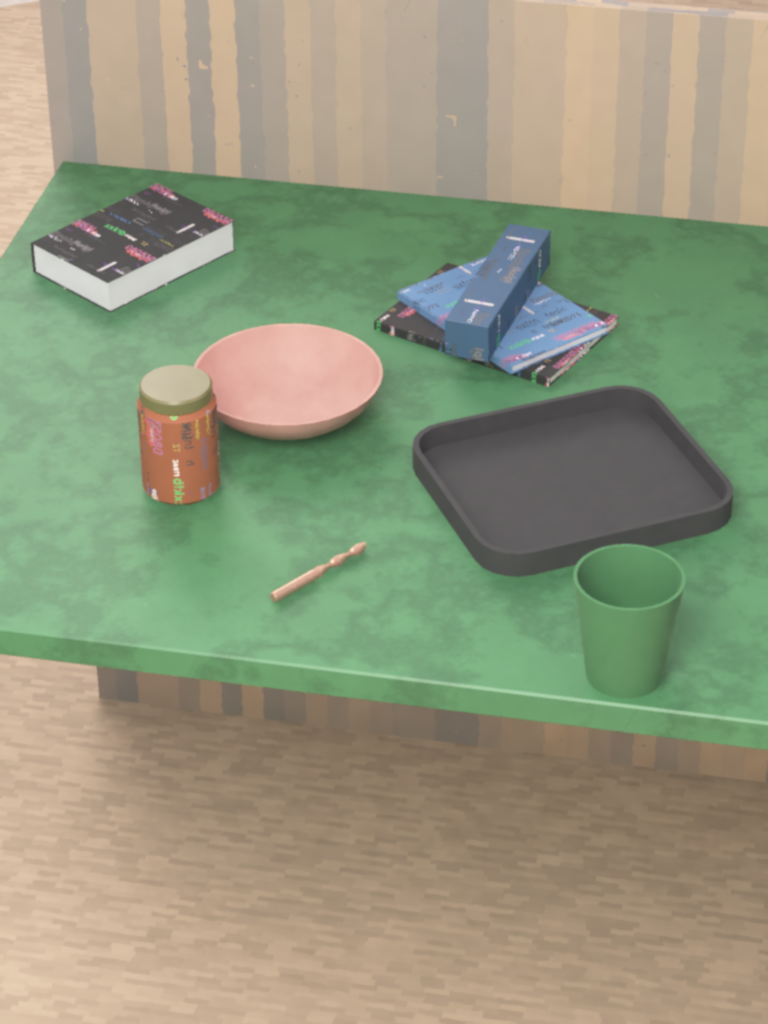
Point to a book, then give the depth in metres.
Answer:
(132, 247), 2.866 metres

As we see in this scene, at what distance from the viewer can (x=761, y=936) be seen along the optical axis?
3174 millimetres

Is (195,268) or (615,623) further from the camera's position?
(195,268)

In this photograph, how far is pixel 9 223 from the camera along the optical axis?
455.5 cm

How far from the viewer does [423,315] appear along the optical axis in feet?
9.18

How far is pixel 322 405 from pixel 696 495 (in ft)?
1.24

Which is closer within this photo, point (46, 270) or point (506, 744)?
point (46, 270)

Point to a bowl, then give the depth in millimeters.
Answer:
(290, 379), 2711 millimeters

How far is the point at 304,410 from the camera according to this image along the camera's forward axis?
266.8 cm

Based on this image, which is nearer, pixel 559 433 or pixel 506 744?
pixel 559 433

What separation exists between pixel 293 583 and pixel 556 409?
361 mm

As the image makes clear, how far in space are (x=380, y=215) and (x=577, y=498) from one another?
0.57m

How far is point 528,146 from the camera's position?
2969mm

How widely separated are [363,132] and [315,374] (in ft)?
1.32

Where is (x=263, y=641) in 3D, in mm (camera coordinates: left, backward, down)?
(103, -2379, 110)

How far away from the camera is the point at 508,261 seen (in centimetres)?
278.8

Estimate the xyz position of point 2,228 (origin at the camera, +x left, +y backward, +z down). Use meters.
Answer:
(0.621, -4.542, -0.462)

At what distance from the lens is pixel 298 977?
10.256 feet

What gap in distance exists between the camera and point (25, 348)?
277.3cm
